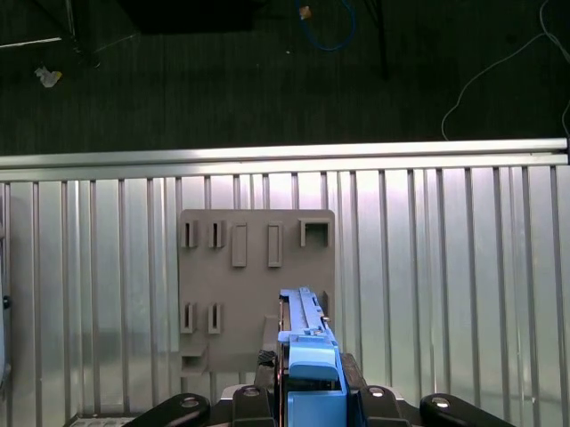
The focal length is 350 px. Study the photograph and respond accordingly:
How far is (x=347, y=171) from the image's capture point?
0.485 m

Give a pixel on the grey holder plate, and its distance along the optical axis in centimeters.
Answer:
(256, 267), 46.7 centimeters

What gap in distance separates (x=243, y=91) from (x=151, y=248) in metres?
0.978

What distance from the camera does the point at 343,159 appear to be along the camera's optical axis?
484 millimetres

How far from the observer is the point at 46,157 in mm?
480

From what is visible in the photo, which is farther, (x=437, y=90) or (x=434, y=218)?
(x=437, y=90)

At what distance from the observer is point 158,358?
0.476m

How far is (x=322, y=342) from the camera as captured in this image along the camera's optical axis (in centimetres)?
14.4

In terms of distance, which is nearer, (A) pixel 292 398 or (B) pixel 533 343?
(A) pixel 292 398

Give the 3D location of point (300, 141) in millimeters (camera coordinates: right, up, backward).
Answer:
(57, 282, -1306)

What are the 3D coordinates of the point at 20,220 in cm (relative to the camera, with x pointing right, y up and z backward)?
(-36.5, -0.3, -47.9)

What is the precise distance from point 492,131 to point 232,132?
976mm

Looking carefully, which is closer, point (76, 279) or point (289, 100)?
point (76, 279)

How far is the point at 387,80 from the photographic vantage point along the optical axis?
1.313m

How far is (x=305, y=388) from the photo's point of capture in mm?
129

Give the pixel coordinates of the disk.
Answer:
(302, 324)

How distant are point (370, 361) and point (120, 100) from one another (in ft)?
4.177

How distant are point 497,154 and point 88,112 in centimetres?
135.0

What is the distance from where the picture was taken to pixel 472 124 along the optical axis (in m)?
1.313
